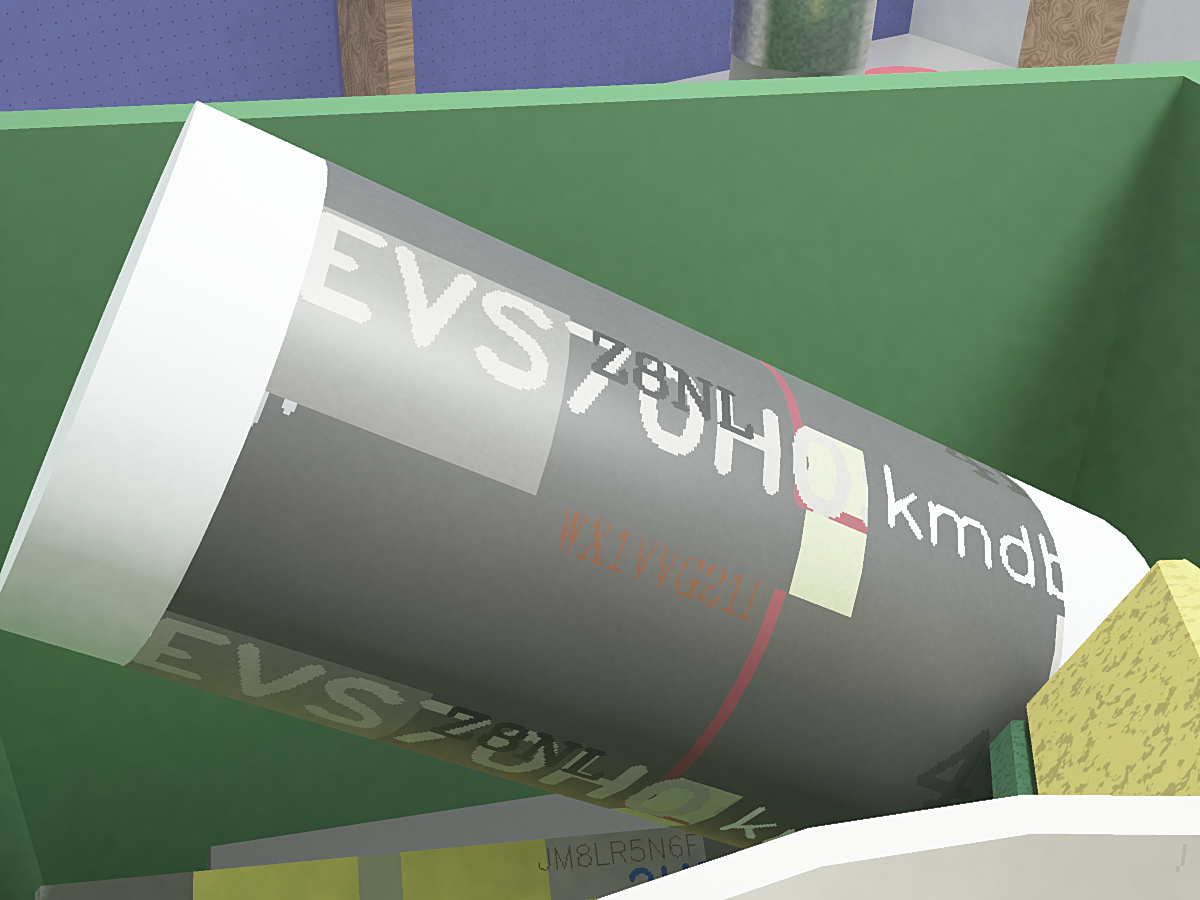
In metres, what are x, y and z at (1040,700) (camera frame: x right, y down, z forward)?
(0.052, 0.030, 0.158)

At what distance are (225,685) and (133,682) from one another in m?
0.148

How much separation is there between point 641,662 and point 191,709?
0.172 m

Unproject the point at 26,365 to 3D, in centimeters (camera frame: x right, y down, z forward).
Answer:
(-10.2, -1.5, 23.9)

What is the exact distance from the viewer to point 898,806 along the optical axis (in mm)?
166

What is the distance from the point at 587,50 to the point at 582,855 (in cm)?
347.6

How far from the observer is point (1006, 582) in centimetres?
16.8

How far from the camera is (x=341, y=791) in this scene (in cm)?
31.2

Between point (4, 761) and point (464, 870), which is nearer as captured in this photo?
point (464, 870)

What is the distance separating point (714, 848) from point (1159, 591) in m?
0.097

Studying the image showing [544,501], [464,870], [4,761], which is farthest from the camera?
[4,761]

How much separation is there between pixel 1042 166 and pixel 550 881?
165 mm

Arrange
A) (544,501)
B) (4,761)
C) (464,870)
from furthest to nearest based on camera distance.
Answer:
(4,761)
(464,870)
(544,501)

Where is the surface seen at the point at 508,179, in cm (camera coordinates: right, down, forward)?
(-1.6, -4.9, 24.1)

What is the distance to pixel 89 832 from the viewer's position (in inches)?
11.86

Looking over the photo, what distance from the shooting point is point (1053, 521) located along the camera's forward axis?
18.2cm

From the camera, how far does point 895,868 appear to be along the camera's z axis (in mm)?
98

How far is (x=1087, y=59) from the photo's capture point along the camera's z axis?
10.143 feet

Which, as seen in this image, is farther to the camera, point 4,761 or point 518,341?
point 4,761

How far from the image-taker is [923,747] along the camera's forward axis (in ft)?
0.534

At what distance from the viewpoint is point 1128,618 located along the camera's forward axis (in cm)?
15.0

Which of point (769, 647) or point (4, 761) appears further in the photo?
point (4, 761)

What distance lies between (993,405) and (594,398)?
0.172 meters
